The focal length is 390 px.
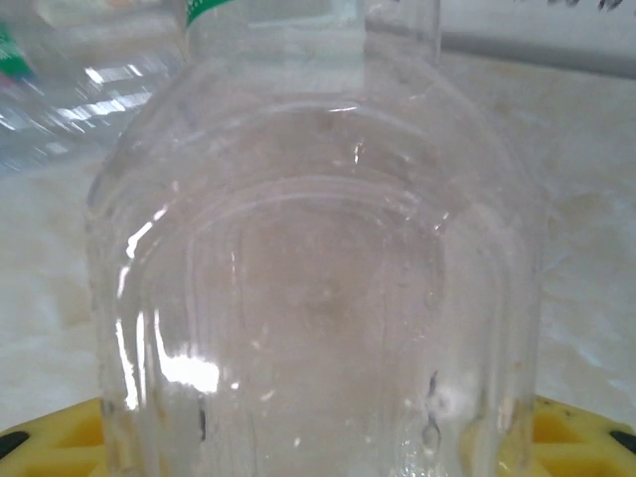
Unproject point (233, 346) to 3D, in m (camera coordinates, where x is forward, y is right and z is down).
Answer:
(0.235, -0.051, 0.062)

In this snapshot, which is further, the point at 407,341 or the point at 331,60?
the point at 331,60

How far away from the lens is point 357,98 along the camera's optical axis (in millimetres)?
292

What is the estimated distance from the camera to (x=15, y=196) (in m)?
0.27

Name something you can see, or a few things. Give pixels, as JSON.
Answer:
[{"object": "green label", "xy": [202, 6]}]

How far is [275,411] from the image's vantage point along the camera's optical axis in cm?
22.4

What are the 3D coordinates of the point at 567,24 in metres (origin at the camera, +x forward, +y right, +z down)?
(0.287, 0.185, -0.162)

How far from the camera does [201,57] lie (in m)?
0.30

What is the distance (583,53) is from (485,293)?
0.708 ft

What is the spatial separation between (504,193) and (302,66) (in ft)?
0.58

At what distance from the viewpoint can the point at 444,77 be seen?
299mm

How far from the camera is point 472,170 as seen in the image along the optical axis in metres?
0.28

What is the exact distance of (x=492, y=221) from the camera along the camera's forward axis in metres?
0.26

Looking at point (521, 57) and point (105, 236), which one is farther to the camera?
point (521, 57)

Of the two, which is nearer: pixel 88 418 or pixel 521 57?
pixel 88 418

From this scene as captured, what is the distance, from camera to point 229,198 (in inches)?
10.44

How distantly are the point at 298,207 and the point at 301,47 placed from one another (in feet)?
0.44

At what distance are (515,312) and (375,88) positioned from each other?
0.19 m
